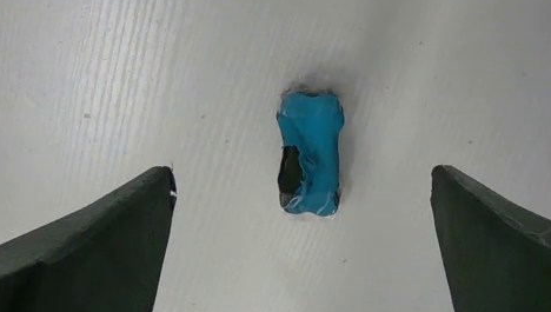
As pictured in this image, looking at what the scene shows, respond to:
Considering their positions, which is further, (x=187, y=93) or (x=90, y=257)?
(x=187, y=93)

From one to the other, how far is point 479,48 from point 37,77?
10.10 inches

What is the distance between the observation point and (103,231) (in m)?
0.10

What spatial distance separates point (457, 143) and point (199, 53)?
161 millimetres

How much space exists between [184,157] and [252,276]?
0.298 feet

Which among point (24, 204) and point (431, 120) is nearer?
point (431, 120)

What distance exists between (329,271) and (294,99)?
121 millimetres

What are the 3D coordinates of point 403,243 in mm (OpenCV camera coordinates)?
(82, 55, 324)

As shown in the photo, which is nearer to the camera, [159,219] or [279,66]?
[159,219]

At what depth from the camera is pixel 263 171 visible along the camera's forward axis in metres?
0.31

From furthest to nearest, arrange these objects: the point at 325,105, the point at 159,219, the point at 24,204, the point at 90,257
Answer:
the point at 24,204, the point at 325,105, the point at 159,219, the point at 90,257

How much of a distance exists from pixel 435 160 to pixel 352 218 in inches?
2.45

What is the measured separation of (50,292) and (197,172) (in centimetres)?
23.3

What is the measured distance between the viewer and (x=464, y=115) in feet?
0.96

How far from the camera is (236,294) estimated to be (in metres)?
0.34

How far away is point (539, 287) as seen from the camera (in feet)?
0.27

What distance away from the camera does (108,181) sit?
0.32 metres

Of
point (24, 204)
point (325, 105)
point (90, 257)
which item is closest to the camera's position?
point (90, 257)

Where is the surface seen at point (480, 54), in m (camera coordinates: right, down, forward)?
(0.118, -0.058, 0.280)

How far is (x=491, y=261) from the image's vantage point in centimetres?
10.3

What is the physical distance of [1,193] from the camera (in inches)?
12.98

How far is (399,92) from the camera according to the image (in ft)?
0.95

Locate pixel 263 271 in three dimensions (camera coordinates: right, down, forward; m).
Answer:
(-0.007, 0.074, 0.337)
